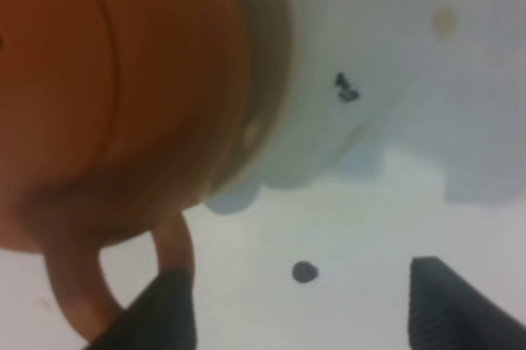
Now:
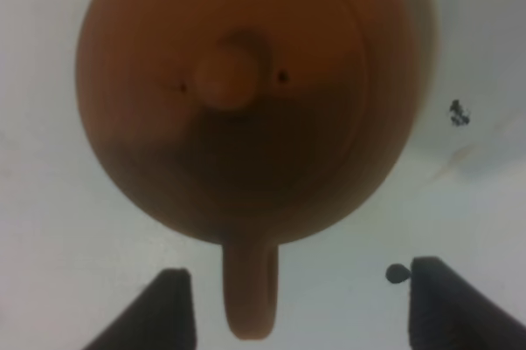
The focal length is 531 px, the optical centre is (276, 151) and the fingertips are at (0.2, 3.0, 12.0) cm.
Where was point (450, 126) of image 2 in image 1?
[338, 104]
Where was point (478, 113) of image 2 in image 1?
[367, 86]
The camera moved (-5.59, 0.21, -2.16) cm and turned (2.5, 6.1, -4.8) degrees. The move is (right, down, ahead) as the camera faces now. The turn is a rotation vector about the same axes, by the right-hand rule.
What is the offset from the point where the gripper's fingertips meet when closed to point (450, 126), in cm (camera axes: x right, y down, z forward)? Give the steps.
In image 1: (338, 104)
Lens distortion: small
With the camera's turn undone = (338, 104) rotated by (-2.5, -6.1, 4.8) degrees = (284, 130)
Disparity in x = 284 - 450 = -166 px
Pixels from centre = 284 - 276 = 8 px
Depth = (focal length * move right - pixels from centre * move ahead) / disparity = (531 * (-5.59) - 8 * (-2.16)) / (-166) = (-2968.29 - (-17.28)) / (-166) = -2951.01 / (-166) = 17.8 cm
Right of the camera = (x - centre x) * depth / focal length = (450 - 276) * 17.8 / 531 = 5.8 cm
Down from the camera = (y - centre y) * depth / focal length = (126 - 151) * 17.8 / 531 = -0.8 cm
Offset = (right, down, depth) - fingertips = (5.8, -0.8, 17.8) - (0.2, 3.0, 12.0) = (5.6, -3.8, 5.8) cm
Between the fingers? no
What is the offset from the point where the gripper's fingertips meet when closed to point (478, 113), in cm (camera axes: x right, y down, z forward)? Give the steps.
In image 1: (367, 86)
Lens distortion: small
With the camera's turn undone = (367, 86) rotated by (-2.5, -6.1, 4.8) degrees = (313, 115)
Disparity in x = 313 - 478 = -165 px
Pixels from centre = 313 - 276 = 37 px
Depth = (focal length * move right - pixels from centre * move ahead) / disparity = (531 * (-5.59) - 37 * (-2.16)) / (-165) = (-2968.29 - (-79.92)) / (-165) = -2888.37 / (-165) = 17.5 cm
Right of the camera = (x - centre x) * depth / focal length = (478 - 276) * 17.5 / 531 = 6.7 cm
Down from the camera = (y - centre y) * depth / focal length = (113 - 151) * 17.5 / 531 = -1.3 cm
Offset = (right, down, depth) - fingertips = (6.7, -1.3, 17.5) - (0.2, 3.0, 12.0) = (6.5, -4.3, 5.5) cm
Between the fingers? no
